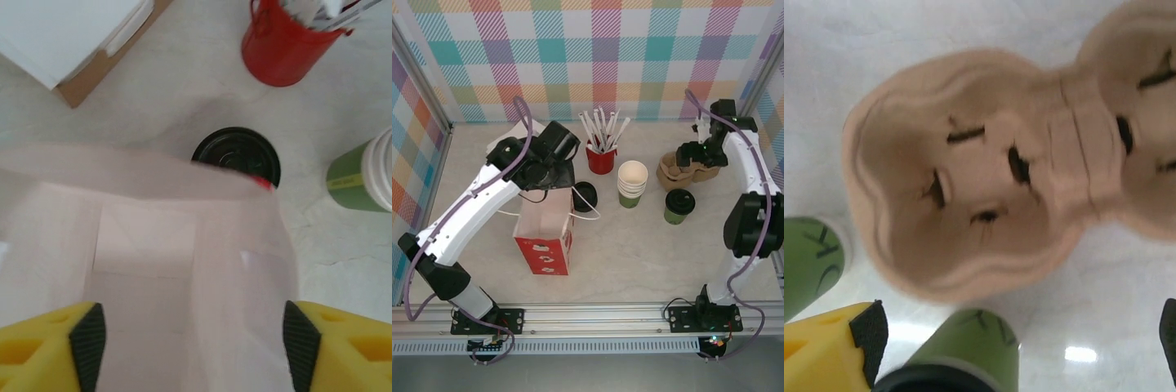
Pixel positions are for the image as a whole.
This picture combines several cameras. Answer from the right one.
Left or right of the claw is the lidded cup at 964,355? Pretty sure it's left.
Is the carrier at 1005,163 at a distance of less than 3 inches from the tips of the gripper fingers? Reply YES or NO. NO.
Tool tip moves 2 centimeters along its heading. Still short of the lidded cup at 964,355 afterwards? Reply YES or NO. YES.
